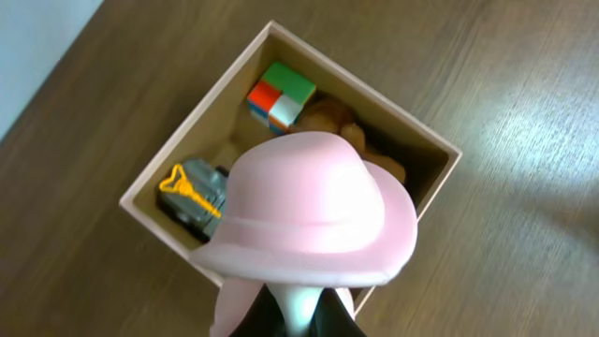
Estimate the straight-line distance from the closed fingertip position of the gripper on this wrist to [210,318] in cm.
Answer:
25.9

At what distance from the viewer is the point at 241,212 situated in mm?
77

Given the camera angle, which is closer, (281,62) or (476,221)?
(281,62)

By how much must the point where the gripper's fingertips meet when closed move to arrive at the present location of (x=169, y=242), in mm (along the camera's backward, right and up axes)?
(-123, -93, -20)

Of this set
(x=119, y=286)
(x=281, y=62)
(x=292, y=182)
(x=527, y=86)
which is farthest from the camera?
(x=527, y=86)

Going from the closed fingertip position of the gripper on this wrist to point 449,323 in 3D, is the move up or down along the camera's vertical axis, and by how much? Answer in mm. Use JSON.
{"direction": "down", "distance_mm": 123}

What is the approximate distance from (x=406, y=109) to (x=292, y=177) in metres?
0.302

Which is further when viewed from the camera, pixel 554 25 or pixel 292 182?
pixel 554 25

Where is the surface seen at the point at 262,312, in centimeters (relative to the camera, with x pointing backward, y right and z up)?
(-6.2, -0.8, -3.0)

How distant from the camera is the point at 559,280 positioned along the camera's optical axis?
0.312m

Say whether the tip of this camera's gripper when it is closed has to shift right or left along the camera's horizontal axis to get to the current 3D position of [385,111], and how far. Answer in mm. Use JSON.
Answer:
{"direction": "right", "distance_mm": 69}

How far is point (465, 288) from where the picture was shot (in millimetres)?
311

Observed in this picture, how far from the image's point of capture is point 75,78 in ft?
1.160

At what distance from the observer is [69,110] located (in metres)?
0.347

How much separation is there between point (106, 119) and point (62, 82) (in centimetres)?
7.3

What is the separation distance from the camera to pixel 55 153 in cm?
33.8

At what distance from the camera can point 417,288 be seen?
1.020 ft

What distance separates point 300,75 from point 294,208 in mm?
235

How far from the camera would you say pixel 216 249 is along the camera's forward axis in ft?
0.241

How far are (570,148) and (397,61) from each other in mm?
215

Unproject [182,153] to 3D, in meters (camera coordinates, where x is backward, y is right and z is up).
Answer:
(-0.258, -0.100, 0.013)

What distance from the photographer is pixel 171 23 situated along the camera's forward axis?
364 mm

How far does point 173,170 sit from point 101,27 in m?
0.247

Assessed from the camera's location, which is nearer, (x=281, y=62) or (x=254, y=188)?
(x=254, y=188)

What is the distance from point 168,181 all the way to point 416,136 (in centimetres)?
20.5

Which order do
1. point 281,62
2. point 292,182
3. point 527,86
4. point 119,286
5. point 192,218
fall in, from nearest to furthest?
point 292,182 < point 192,218 < point 281,62 < point 119,286 < point 527,86

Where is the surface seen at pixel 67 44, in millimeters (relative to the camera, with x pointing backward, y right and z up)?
(-360, -278, 149)
